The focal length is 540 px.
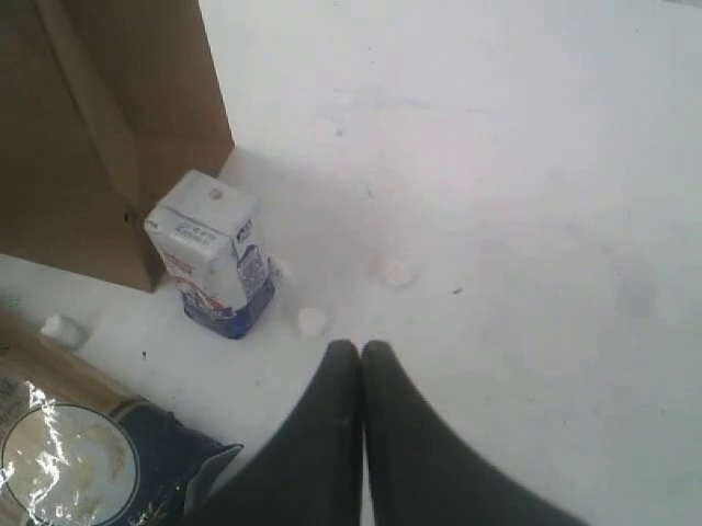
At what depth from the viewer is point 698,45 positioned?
0.556 m

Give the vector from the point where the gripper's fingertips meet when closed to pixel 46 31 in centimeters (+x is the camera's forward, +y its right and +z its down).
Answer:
(9.2, -11.9, -11.5)

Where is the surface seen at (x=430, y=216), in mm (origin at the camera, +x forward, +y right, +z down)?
(409, 61, -18)

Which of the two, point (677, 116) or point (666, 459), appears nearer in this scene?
point (666, 459)

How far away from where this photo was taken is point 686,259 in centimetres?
39.8

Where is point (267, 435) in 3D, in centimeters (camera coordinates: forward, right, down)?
(31.1, -4.7, 11.2)

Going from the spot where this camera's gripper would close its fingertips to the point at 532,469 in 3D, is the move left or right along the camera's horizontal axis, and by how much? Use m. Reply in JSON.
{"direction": "right", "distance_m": 0.102}

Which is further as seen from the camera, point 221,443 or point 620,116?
point 620,116

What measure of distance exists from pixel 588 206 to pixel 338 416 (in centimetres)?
39.0

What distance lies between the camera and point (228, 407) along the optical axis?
1.047 ft

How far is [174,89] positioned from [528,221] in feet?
0.875

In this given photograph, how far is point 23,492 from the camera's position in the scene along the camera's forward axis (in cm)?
26.4

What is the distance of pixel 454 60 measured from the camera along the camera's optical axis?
520 millimetres

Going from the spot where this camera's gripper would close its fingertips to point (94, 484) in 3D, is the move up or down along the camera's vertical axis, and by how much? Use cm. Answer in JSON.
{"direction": "down", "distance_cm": 8.6}

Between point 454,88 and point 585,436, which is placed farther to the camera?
point 454,88

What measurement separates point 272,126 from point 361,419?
38.9 cm

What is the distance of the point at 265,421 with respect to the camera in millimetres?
315

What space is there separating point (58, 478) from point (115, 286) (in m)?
0.128

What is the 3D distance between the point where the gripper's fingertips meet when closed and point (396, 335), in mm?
234

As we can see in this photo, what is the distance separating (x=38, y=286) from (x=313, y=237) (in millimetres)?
183

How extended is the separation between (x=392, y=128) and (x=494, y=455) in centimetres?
27.0

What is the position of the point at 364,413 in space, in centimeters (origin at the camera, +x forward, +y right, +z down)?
(9.2, 0.3, 3.0)

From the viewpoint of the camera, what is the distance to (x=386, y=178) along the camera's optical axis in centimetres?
42.9

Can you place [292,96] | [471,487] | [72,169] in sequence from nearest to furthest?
[471,487] → [72,169] → [292,96]

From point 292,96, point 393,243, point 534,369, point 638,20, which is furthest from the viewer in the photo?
point 638,20

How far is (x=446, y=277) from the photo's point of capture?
378 mm

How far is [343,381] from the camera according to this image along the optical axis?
0.314ft
